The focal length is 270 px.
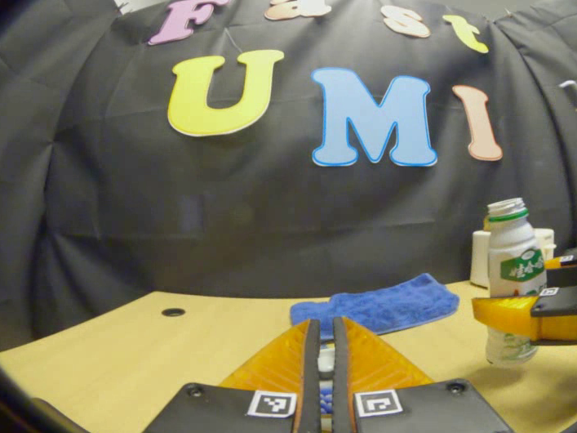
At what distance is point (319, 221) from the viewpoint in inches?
25.48

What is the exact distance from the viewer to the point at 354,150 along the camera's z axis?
0.633 meters

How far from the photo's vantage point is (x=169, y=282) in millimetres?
674

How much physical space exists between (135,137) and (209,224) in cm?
36.0

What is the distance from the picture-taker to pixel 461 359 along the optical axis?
26.2cm

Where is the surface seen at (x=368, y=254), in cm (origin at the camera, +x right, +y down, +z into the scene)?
(20.2, 11.2, 64.9)

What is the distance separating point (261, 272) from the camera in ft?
2.168

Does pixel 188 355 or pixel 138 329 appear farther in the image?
pixel 138 329

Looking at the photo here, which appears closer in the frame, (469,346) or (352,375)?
(352,375)

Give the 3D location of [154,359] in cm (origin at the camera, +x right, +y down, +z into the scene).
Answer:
(-22.8, 26.0, 32.5)

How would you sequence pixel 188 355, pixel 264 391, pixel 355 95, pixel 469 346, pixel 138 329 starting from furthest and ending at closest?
1. pixel 355 95
2. pixel 138 329
3. pixel 188 355
4. pixel 469 346
5. pixel 264 391

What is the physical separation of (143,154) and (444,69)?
3.190 ft

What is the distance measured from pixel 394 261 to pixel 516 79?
99.0 cm

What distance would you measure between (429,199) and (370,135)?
25.5 centimetres

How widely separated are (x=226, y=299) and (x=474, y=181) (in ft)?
2.649

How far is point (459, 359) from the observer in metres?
0.264

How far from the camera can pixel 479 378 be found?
0.202 m

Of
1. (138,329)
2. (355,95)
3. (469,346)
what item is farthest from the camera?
(355,95)

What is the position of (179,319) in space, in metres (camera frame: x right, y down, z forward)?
(-0.249, 0.258, 0.511)

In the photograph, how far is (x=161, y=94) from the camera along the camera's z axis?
0.624 meters

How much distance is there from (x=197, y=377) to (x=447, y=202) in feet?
2.428

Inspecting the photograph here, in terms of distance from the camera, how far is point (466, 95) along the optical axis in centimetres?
62.8

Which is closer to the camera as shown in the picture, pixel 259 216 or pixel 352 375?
pixel 352 375
